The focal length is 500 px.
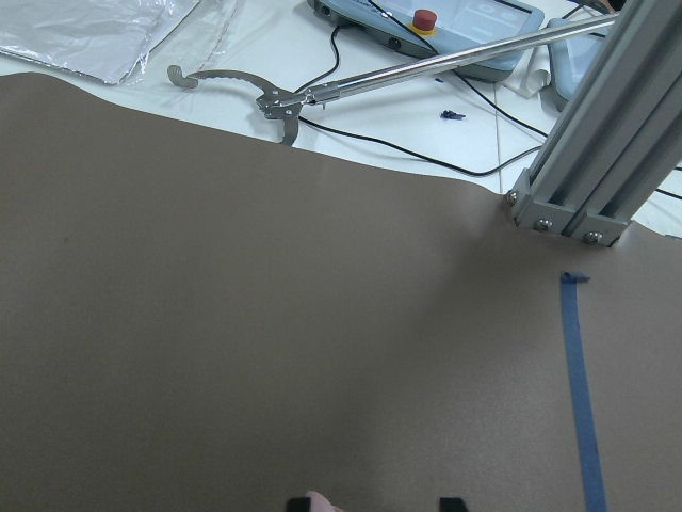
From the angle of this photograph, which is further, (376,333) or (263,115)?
(263,115)

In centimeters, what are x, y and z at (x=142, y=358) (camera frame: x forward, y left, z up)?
(22.6, 9.1, -4.6)

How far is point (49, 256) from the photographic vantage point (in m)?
0.252

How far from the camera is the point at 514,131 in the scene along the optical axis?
1.903 feet

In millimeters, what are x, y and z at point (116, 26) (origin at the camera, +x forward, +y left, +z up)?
(577, 262, 272)

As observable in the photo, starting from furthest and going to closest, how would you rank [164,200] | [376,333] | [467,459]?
1. [164,200]
2. [376,333]
3. [467,459]

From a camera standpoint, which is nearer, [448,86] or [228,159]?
[228,159]

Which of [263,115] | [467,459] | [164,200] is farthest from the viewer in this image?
[263,115]

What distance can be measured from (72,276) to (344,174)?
0.170 m

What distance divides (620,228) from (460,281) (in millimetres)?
109

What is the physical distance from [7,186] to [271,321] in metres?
0.170

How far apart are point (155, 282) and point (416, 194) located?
16.9 cm

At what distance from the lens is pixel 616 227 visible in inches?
11.90

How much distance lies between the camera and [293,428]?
0.712 ft

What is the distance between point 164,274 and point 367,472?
5.48 inches

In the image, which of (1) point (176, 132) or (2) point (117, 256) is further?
(1) point (176, 132)

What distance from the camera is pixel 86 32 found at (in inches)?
22.06

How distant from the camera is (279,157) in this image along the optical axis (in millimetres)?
328

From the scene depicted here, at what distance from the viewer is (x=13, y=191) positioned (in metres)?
0.275

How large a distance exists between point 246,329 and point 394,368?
7.5cm

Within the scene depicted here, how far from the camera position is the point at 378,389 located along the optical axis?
0.234 meters

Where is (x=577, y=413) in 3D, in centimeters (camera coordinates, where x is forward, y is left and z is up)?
(24.3, -11.5, -7.6)

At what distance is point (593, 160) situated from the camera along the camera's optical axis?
27.2 cm
